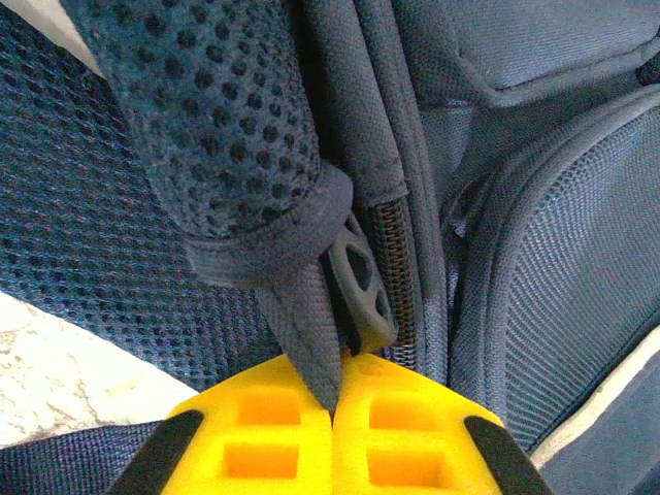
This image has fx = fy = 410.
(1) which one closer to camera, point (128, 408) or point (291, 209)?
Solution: point (291, 209)
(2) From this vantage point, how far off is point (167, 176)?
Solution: roughly 6.0 centimeters
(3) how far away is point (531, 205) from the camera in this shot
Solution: roughly 10.4 centimeters
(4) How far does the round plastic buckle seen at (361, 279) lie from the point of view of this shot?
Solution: roughly 7.8 centimeters
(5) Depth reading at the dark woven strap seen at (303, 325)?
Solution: roughly 6.7 centimeters
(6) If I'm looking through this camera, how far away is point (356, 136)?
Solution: roughly 7.6 centimeters
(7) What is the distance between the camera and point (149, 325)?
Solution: roughly 9.5 centimeters
